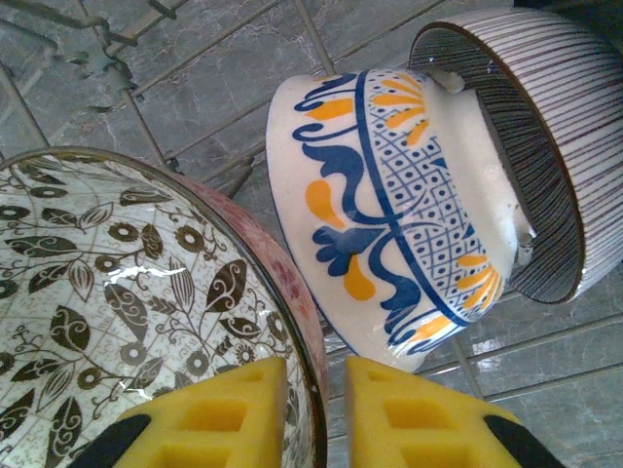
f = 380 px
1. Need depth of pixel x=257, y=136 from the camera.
9.4 inches
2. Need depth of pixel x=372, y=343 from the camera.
4.4 inches
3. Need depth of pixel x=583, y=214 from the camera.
3.8 inches
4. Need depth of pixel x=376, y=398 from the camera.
2.7 inches
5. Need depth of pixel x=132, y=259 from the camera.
6.2 inches
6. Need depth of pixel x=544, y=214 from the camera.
4.3 inches
